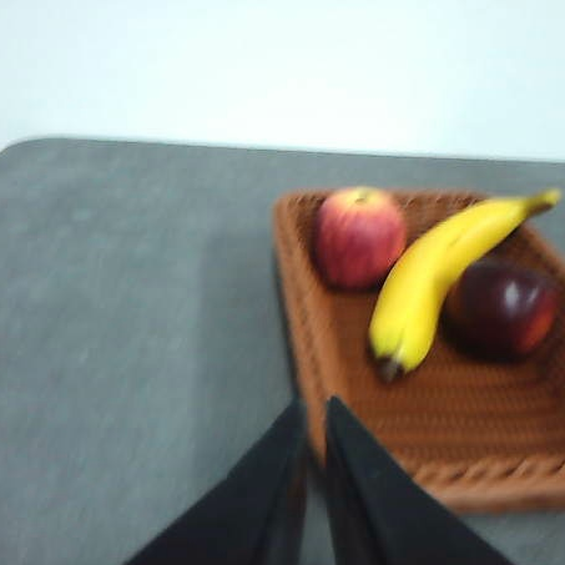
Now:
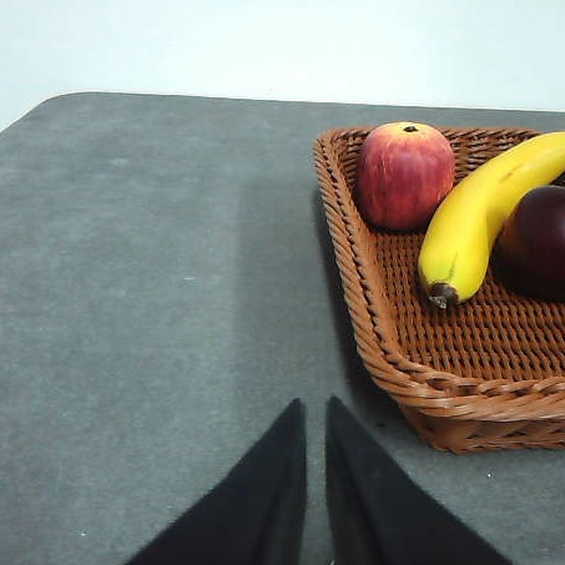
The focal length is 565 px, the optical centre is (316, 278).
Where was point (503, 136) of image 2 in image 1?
[451, 199]
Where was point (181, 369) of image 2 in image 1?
[142, 439]
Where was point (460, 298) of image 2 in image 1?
[407, 369]
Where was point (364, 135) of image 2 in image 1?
[320, 201]
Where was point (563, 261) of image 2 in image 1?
[501, 330]
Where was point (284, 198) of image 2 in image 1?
[245, 254]
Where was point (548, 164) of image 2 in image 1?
[490, 232]
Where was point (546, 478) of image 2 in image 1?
hidden
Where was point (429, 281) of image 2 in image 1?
[378, 352]
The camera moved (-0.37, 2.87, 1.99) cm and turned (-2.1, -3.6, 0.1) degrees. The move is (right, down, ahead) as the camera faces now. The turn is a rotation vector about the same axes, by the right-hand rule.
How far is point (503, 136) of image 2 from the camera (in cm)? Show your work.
Match in image 1: (451, 199)
Lens distortion: small
Without the rotation = (451, 199) rotated by (2.1, 3.6, -0.1) degrees = (490, 176)
Disparity in y = 176 - 136 = 40 px
Pixels from centre = 176 - 278 = -102 px
Depth = (focal length * move down - pixels from centre * move ahead) / disparity = (565 * 2.87 - (-102) * 1.99) / 40 = (1621.55 - (-202.98)) / 40 = 1824.53 / 40 = 45.6 cm
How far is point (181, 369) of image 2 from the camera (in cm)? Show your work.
Match in image 1: (142, 439)
Lens distortion: small
Without the rotation = (142, 439) rotated by (2.1, 3.6, -0.1) degrees = (182, 415)
Disparity in y = 415 - 369 = 46 px
Pixels from centre = 415 - 278 = 137 px
Depth = (focal length * move down - pixels from centre * move ahead) / disparity = (565 * 2.87 - 137 * 1.99) / 46 = (1621.55 - 272.63) / 46 = 1348.92 / 46 = 29.3 cm
